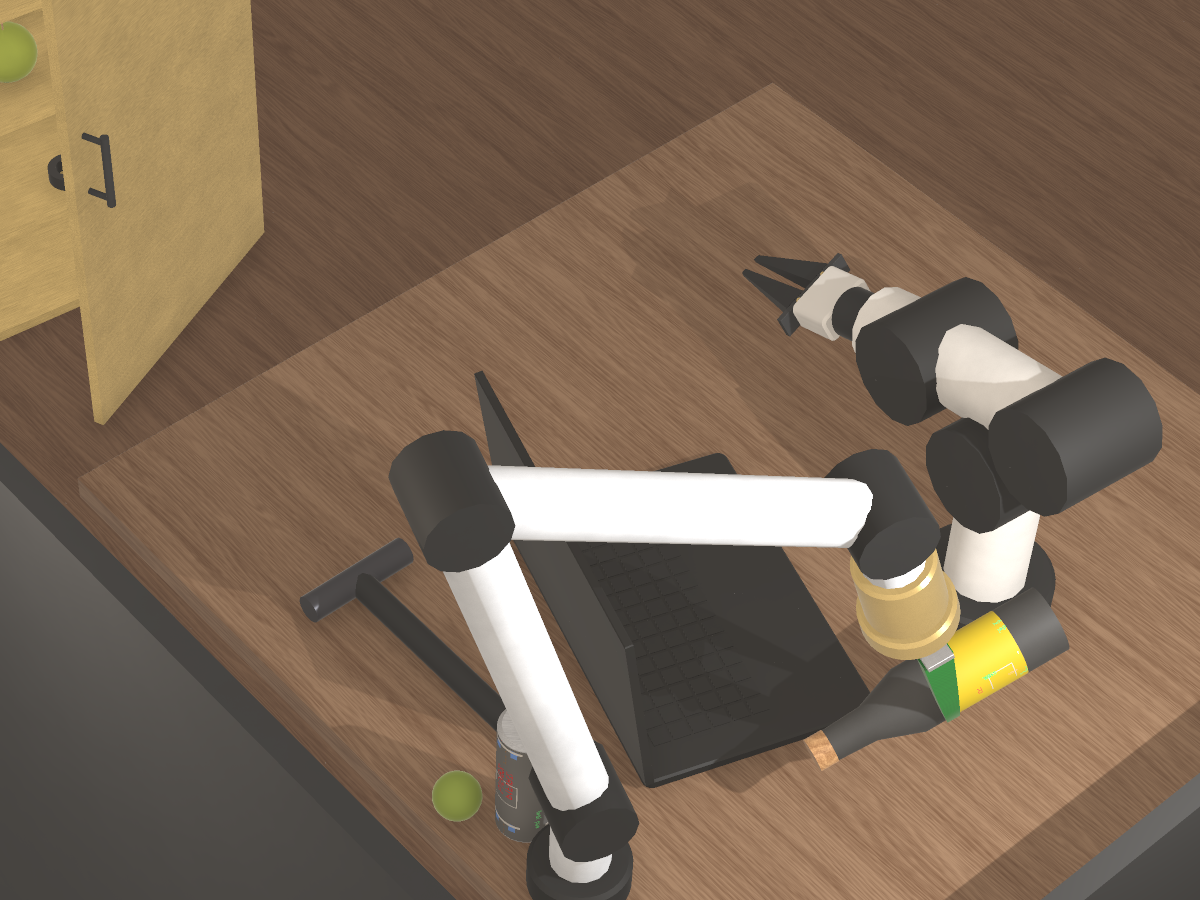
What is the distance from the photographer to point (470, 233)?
161.08 inches

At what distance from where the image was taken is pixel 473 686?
257.1cm

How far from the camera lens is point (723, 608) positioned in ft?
8.72

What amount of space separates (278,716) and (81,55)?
811mm

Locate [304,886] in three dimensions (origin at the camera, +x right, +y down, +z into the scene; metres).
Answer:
(-0.193, 0.285, 1.922)

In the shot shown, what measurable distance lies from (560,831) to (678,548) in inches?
16.87

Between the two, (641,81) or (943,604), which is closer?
(943,604)

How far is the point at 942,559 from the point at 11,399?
1596 mm

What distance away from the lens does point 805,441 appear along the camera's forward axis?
111.00 inches

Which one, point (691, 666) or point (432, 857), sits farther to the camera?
point (432, 857)

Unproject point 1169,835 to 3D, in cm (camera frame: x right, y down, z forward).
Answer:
(41.2, 27.9, 213.1)

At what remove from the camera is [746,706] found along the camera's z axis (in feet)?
8.48

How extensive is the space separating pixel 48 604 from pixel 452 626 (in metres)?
0.65

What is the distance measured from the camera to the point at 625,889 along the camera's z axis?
95.91 inches

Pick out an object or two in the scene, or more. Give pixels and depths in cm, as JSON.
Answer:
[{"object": "hammer", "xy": [402, 623], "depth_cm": 261.7}, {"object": "laptop", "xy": [691, 635], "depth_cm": 263.5}]

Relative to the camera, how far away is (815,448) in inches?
110.78

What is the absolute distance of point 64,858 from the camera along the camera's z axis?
2.32 m

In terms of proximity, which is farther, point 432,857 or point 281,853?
point 432,857
